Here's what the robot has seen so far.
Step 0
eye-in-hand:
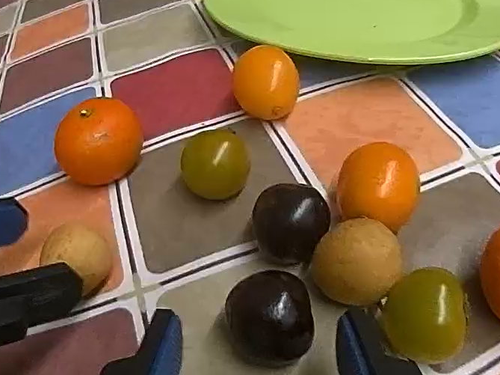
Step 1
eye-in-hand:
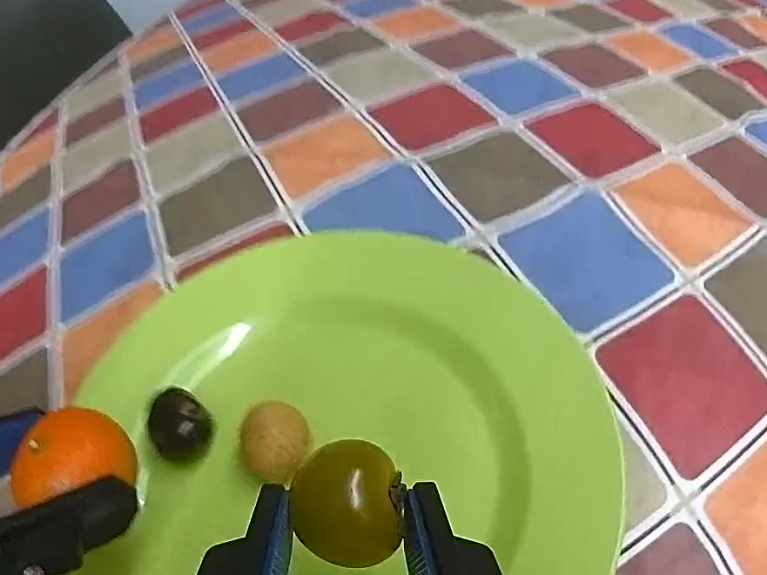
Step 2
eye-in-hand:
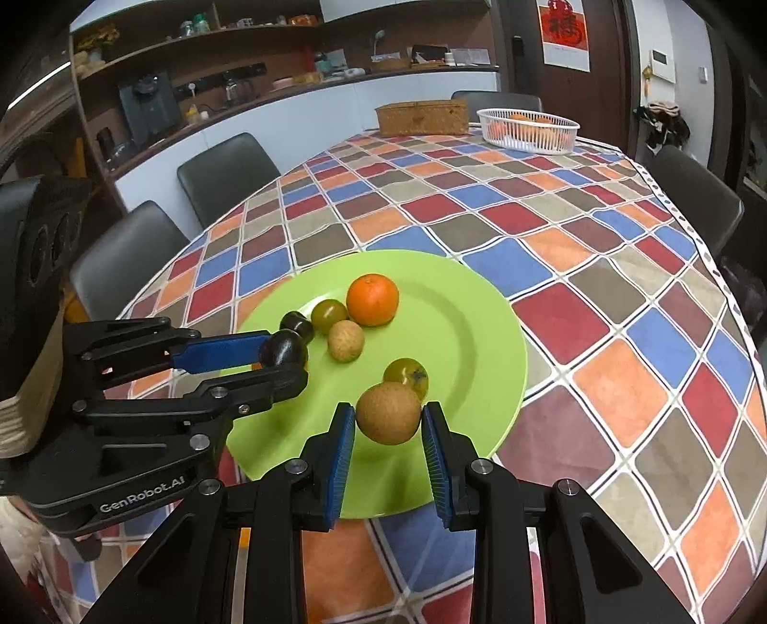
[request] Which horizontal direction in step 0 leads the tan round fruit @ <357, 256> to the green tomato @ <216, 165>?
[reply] left
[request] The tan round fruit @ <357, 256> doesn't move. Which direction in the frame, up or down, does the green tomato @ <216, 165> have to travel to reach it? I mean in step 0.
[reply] down
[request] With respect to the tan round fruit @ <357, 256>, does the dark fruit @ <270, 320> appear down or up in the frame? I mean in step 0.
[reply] down
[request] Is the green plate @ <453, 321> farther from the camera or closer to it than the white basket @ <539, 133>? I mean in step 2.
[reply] closer
